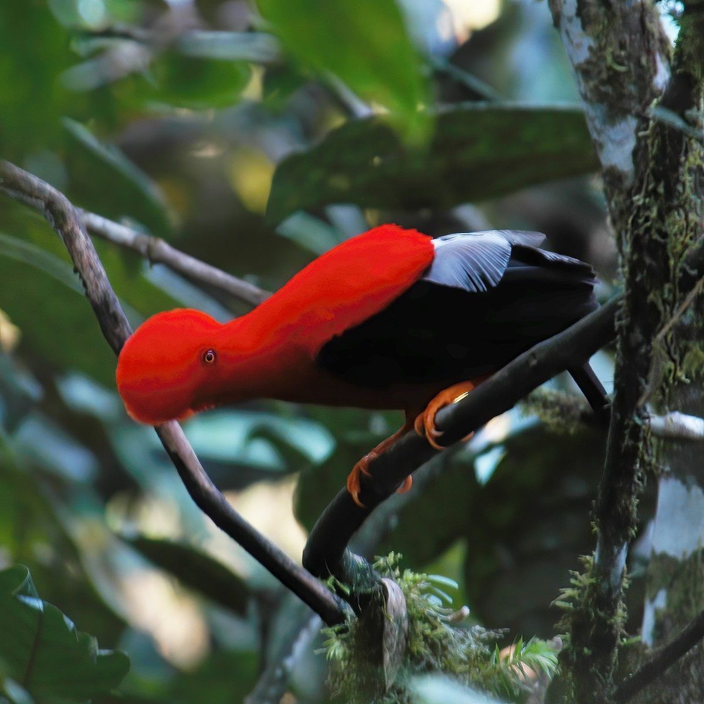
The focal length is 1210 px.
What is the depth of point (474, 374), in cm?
70.1
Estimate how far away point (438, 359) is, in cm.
69.1
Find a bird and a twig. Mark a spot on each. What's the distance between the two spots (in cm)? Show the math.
Bird: pixel (366, 330), depth ≈ 68.6 cm
Twig: pixel (453, 428), depth ≈ 63.3 cm
Offset in the image plane ≈ 6.8 cm
Depth offset = 68.6 − 63.3 = 5.3 cm
Distance = √(offset in the image plane² + depth offset²) = √(6.8² + 5.3²) = 8.6 cm
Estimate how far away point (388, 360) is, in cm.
69.2
